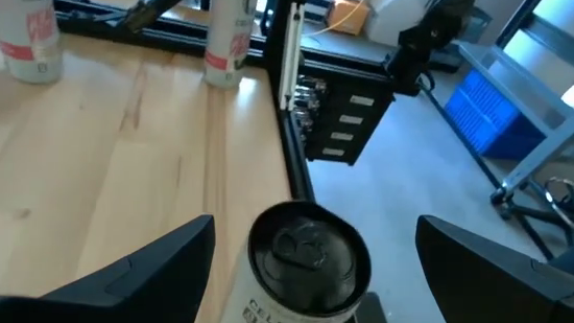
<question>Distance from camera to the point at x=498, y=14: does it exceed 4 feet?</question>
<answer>yes</answer>
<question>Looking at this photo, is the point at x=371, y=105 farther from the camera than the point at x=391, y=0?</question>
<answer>no</answer>
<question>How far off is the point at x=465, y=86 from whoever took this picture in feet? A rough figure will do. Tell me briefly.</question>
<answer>8 feet.</answer>
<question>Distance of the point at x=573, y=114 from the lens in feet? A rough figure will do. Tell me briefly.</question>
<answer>Estimated at 6 feet.</answer>
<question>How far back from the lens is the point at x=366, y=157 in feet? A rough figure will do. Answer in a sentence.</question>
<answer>I'd say 6 feet.</answer>
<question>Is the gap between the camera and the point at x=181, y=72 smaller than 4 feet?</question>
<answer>yes</answer>
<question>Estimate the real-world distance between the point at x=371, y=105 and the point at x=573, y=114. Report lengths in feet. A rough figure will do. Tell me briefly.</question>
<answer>~6 feet</answer>
